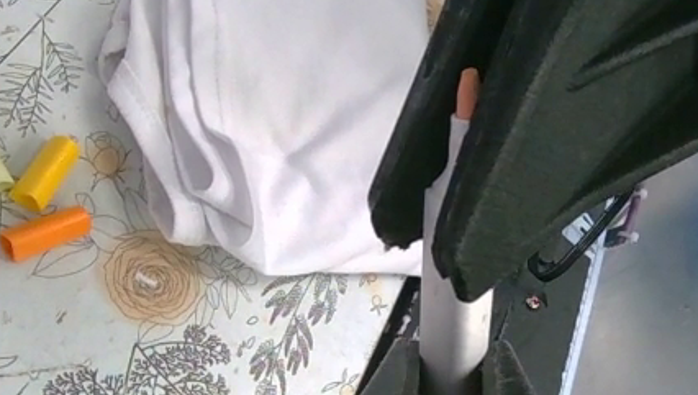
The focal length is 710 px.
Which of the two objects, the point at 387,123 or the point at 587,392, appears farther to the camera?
the point at 587,392

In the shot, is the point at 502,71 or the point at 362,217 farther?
the point at 362,217

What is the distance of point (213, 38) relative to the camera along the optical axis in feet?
1.113

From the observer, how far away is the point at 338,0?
381 mm

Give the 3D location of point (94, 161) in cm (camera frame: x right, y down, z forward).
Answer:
(-10.4, -1.4, 31.5)

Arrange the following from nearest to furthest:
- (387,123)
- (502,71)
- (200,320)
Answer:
(502,71)
(200,320)
(387,123)

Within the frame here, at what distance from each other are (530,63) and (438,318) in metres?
0.047

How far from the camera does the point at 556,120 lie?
10.7 cm

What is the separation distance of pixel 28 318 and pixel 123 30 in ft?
0.428

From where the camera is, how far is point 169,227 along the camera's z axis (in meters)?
0.298

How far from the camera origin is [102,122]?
12.73 inches

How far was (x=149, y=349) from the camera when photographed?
29.7 cm

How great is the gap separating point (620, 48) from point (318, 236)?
0.238m

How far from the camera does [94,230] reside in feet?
0.997

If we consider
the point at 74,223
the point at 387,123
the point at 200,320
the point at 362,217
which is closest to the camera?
the point at 74,223

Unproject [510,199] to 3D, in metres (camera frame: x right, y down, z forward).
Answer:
(0.025, 0.000, 0.108)

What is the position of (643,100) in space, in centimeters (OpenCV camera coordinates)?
(5.2, -1.7, 11.9)

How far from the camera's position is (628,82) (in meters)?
0.114

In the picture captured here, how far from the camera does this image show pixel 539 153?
108 millimetres

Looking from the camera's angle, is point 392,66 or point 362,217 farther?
point 392,66

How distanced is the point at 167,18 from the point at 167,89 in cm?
3.4

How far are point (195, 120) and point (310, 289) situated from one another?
9.4cm

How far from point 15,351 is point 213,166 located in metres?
0.099
